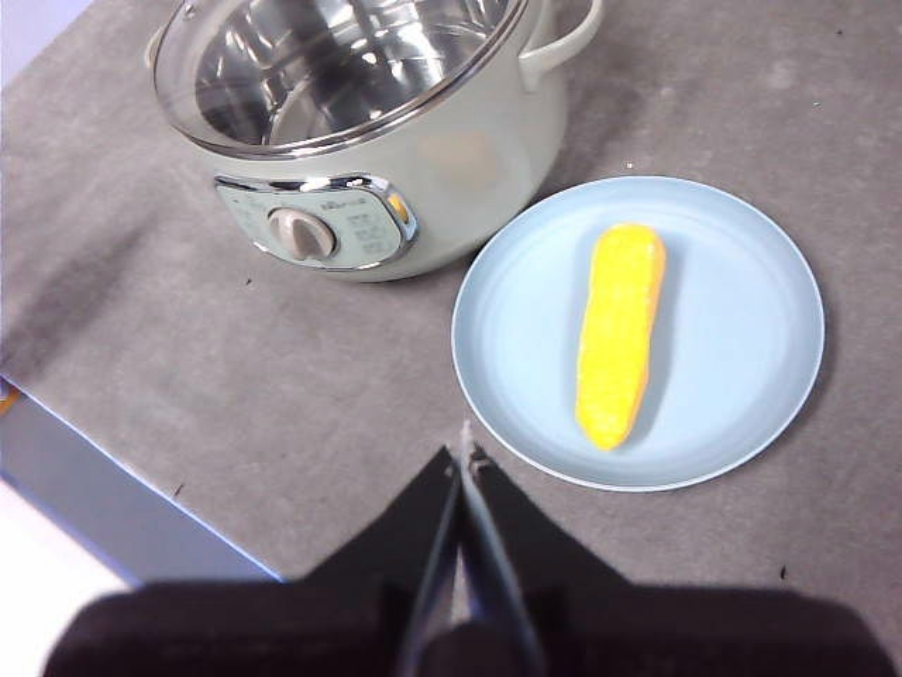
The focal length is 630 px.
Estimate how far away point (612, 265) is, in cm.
35.7
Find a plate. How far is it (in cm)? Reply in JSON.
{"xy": [734, 282], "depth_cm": 37.0}
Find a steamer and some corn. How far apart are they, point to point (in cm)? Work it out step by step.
Steamer: pixel (379, 127), depth: about 32.1 cm
Corn: pixel (619, 332), depth: about 33.9 cm
Offset in the image plane: about 16.2 cm
Depth offset = 33.9 - 32.1 = 1.8 cm
Straight-line distance = sqrt(offset in the image plane^2 + depth offset^2) = sqrt(16.2^2 + 1.8^2) = 16.3 cm
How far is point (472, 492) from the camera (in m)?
0.11
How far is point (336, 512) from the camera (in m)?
0.37
